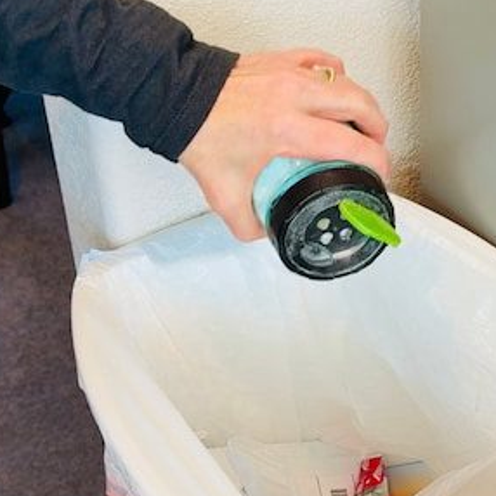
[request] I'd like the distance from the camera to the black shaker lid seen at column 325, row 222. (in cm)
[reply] The camera is 90.3 cm from the black shaker lid seen at column 325, row 222.
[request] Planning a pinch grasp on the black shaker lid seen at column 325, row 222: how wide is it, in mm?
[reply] Maybe 69 mm.
